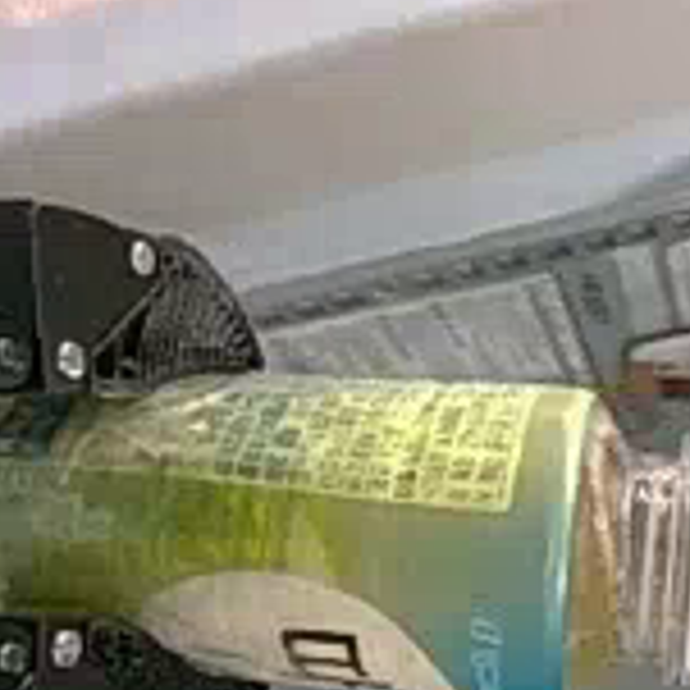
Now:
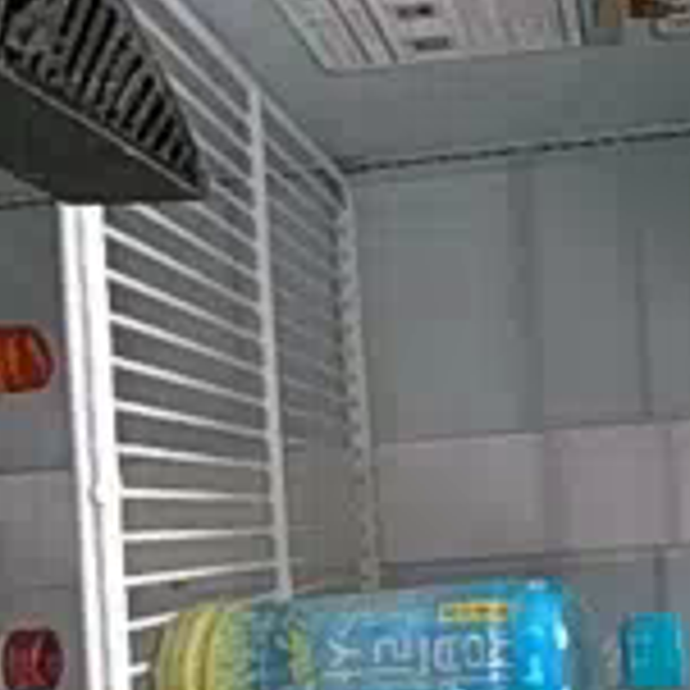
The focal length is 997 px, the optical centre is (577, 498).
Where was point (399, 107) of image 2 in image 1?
hidden
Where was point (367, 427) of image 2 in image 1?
out of view
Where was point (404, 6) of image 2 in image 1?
hidden
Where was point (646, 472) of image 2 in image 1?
out of view
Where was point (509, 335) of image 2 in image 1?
out of view
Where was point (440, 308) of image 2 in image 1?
out of view
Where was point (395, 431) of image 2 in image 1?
out of view
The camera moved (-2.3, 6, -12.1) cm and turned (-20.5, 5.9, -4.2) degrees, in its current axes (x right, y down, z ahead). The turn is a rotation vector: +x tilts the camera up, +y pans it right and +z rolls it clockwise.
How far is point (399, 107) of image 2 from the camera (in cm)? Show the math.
In image 1: hidden, so can't triangulate
Depth by eye: about 59.4 cm
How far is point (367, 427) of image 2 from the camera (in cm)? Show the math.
In image 1: out of view, so can't triangulate
Depth by eye: about 69.6 cm
